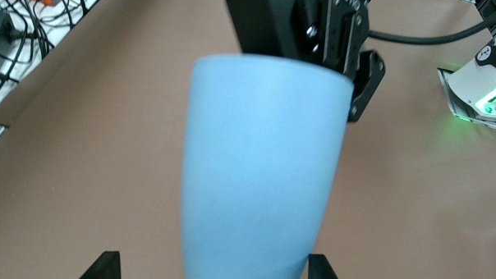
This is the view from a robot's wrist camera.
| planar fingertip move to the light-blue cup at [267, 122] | right by 2.3 cm, then up by 7.2 cm |
